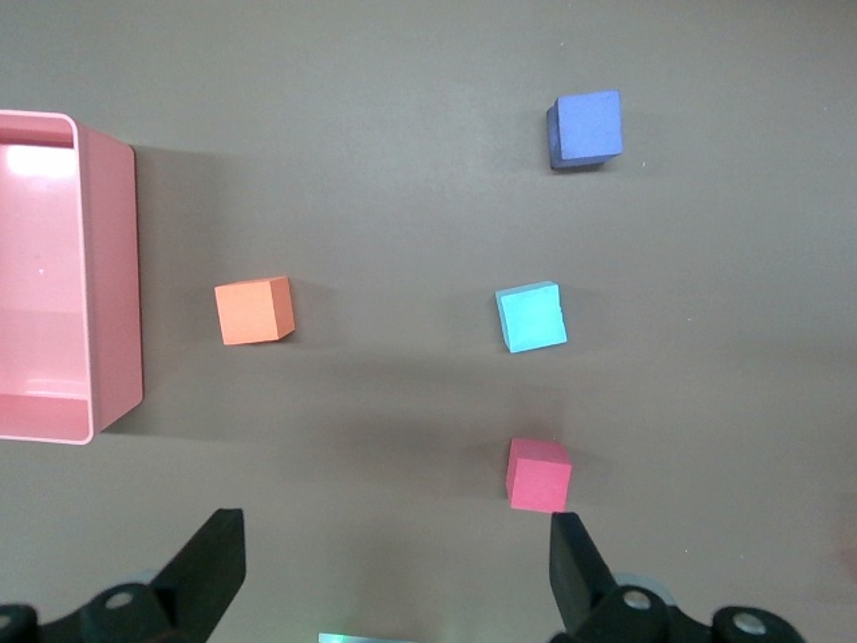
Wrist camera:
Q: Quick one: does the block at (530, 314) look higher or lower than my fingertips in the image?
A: higher
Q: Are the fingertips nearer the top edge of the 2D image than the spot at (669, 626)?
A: yes
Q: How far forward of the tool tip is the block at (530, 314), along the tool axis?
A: 36.6 cm
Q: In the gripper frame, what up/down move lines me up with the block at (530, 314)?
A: up by 4.4 cm
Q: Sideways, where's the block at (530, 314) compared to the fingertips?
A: right by 10.9 cm
